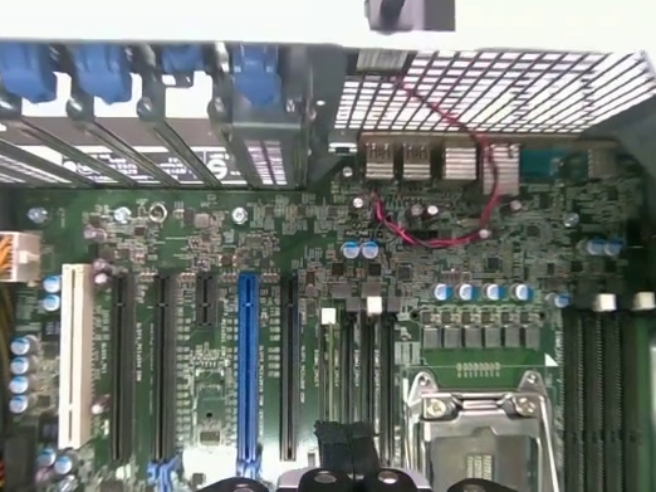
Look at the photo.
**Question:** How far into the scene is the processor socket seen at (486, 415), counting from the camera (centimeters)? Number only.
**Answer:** 24.4

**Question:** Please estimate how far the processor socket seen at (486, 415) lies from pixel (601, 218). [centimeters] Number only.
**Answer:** 11.9

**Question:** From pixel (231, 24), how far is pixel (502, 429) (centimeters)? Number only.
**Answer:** 22.3

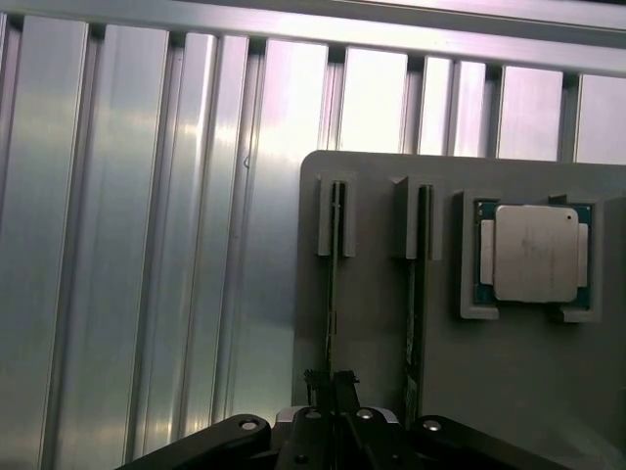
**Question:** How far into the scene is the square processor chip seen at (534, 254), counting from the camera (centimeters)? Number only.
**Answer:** 17.0

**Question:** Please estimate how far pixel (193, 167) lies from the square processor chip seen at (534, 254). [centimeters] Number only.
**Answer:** 16.4

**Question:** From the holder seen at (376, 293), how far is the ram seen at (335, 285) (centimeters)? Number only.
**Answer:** 2.3

